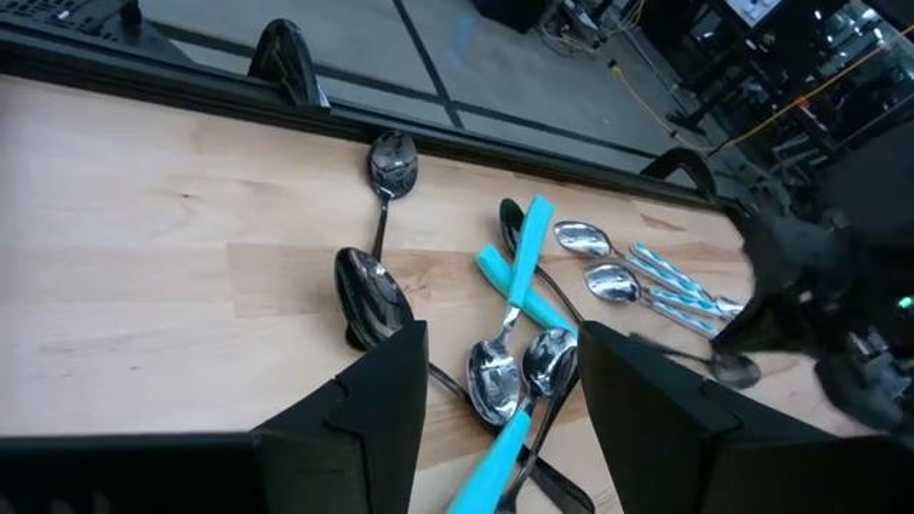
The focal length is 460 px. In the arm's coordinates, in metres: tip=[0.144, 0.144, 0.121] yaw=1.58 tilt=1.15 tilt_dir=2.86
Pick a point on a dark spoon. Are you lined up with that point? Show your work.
Dark spoon: at (373, 299)
Going straight down, the gripper lands at: (312, 483)
Offset right in the image ≈ 0.004 m
Offset up in the image ≈ 0.082 m
Image right, in the arm's axes = (cos(yaw), sin(yaw)) = (cos(1.58), sin(1.58)) = (-0.009, 1.000)
Image up, in the arm's axes = (-sin(yaw), cos(yaw)) = (-1.000, -0.009)
Move = offset right × image right + offset up × image up = 0.004 × (-0.009, 1.000) + 0.082 × (-1.000, -0.009) = (-0.082, 0.003) m
Target = tip + move = (0.144, 0.144) + (-0.082, 0.003) = (0.062, 0.147) m
Distance to move = √((-0.082)² + 0.003²) = 0.082 m
Lined up (within 0.02 m)? 0.082 ≥ 0.02, so no
